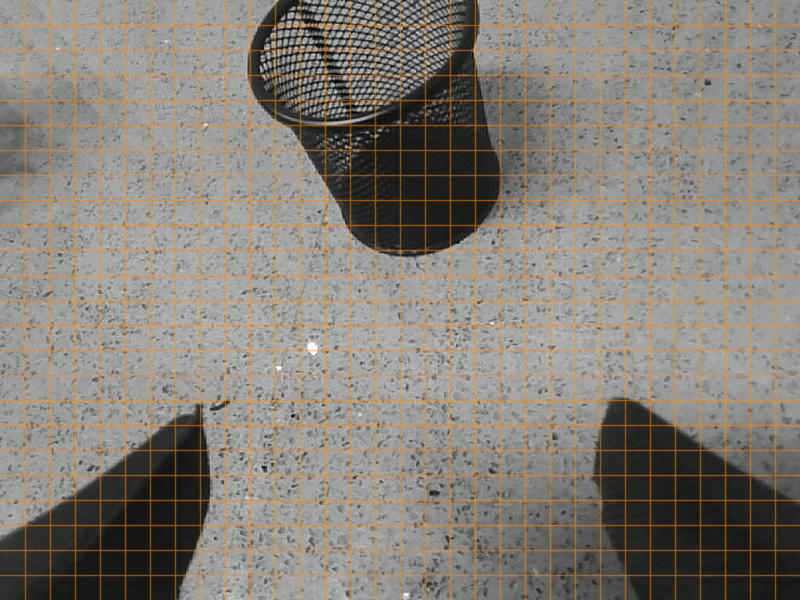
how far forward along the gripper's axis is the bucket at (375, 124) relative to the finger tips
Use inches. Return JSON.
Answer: {"result_in": 4.5}
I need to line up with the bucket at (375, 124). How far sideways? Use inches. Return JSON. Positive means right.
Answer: {"right_in": -0.3}
